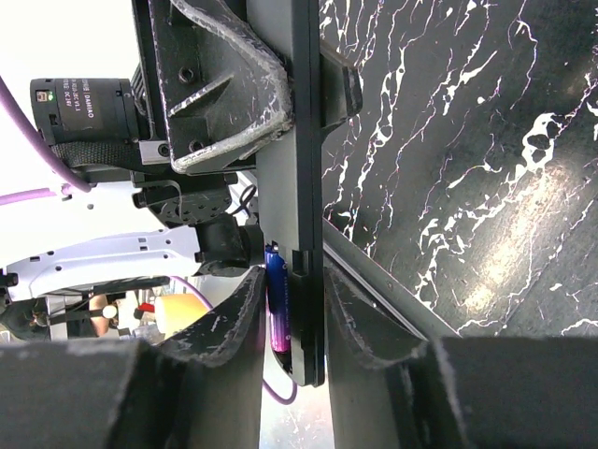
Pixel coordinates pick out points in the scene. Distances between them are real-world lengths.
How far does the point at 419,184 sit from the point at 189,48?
0.902 feet

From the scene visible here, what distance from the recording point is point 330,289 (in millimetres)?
117

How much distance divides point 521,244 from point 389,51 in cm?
23.8

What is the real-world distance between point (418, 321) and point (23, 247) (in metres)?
0.370

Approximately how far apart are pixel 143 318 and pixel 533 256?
1050 millimetres

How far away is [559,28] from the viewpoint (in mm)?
263

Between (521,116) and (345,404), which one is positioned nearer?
(345,404)

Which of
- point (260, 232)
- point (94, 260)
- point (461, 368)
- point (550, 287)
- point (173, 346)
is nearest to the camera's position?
point (461, 368)

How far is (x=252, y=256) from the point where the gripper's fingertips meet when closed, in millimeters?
387

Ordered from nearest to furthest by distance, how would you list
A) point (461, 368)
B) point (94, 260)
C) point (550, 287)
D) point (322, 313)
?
point (461, 368) < point (322, 313) < point (550, 287) < point (94, 260)

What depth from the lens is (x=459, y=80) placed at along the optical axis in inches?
12.87

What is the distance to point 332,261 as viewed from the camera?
488mm

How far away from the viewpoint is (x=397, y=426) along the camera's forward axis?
0.171ft

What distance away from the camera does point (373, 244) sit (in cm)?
42.5

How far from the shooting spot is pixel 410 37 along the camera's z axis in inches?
14.38

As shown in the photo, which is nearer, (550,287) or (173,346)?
(173,346)

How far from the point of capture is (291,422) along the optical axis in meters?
0.591

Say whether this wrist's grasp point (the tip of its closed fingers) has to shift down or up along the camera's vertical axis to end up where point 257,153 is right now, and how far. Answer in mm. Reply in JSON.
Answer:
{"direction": "up", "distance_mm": 47}

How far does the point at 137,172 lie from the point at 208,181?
5.1 centimetres

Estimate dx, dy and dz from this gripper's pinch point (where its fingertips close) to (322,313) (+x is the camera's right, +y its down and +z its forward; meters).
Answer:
(0.009, 0.010, -0.022)

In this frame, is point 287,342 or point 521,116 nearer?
point 287,342

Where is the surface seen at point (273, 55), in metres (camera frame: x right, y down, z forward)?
(-0.008, -0.047, 0.099)

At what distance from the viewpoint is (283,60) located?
103 millimetres

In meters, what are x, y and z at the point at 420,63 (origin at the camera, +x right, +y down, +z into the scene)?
(0.116, -0.163, 0.358)

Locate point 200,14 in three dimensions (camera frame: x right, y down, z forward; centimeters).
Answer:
(-3.4, -7.1, 12.0)

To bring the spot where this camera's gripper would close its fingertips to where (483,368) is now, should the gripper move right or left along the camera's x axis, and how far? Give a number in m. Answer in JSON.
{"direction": "right", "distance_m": 0.018}

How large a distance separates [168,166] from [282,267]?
17.7 centimetres
